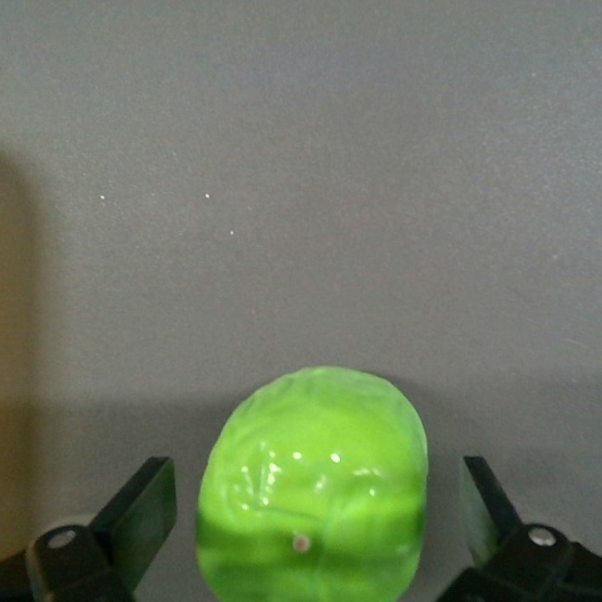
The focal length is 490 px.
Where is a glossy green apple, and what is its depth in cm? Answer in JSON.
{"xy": [312, 507], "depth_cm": 11.8}
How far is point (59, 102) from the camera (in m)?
0.195
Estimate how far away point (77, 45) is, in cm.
19.5
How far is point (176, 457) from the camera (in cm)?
19.2
